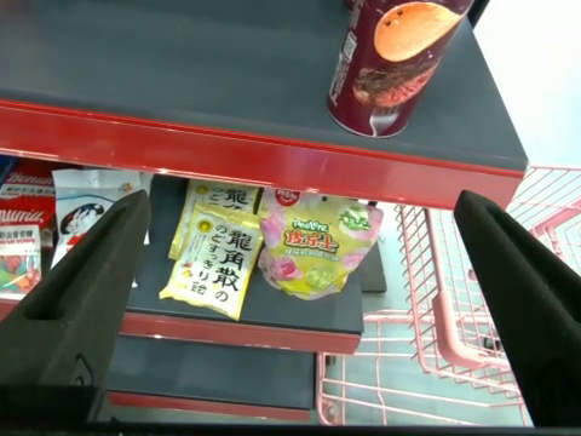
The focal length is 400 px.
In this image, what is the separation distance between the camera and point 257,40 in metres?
0.360

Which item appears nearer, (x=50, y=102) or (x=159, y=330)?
(x=50, y=102)

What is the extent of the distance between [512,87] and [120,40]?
7.392 feet

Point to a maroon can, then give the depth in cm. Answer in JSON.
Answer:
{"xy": [392, 55], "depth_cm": 25.0}

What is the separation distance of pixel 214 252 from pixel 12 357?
604mm

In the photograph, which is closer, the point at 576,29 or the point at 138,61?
the point at 138,61

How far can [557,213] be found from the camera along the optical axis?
2.453 ft

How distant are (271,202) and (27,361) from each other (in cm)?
50.8

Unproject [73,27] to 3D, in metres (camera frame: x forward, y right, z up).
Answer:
(0.329, -0.187, 0.164)

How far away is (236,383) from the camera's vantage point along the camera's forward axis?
0.955m

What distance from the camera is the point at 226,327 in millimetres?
638

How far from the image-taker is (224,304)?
631mm

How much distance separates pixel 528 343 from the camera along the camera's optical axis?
0.301 feet

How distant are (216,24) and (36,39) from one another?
152 millimetres

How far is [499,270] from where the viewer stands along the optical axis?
0.104 metres

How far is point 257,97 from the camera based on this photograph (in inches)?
12.19

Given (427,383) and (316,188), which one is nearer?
(316,188)

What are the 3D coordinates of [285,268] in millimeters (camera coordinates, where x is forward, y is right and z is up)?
(629, -10, -80)
